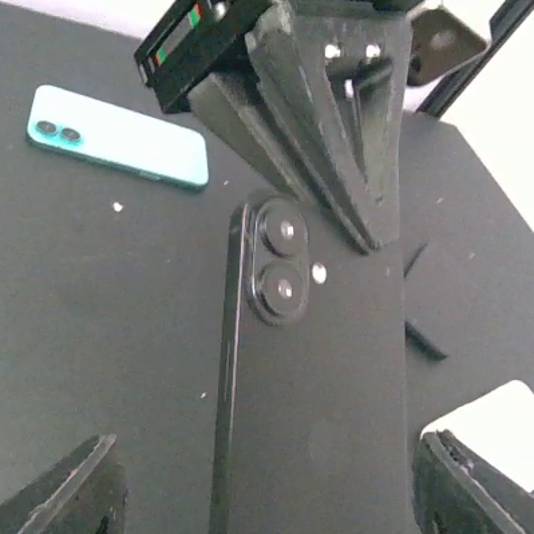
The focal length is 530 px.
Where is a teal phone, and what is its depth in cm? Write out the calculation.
Position in the image: (117, 138)
Opposite edges: (30, 111), (208, 165)
Size in pixels = √((208 − 30)² + (165 − 111)²) = 186 px
Real size ≈ 14.8 cm
Distance from the camera = focal length × real size / size in pixels = 530 × 14.8 / 186 = 42.2 cm
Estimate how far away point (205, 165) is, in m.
0.46
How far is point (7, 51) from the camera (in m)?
0.44
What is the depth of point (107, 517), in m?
0.08
